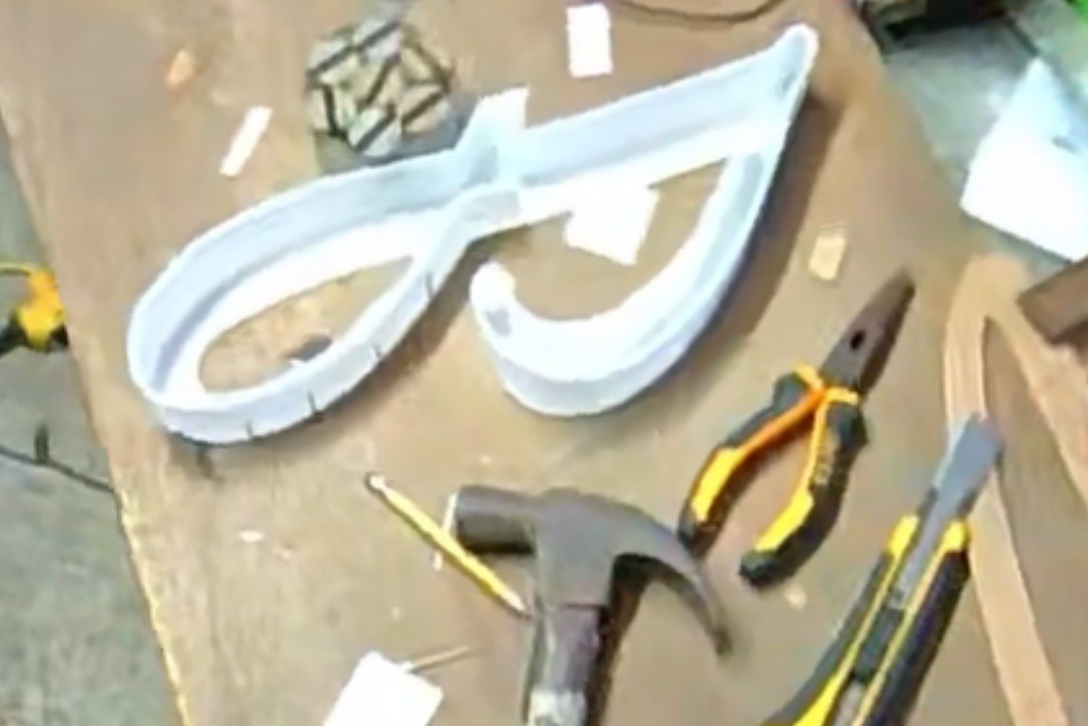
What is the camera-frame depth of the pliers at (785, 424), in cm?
68.3
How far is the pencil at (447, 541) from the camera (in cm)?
68.8
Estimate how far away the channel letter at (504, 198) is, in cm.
69.8
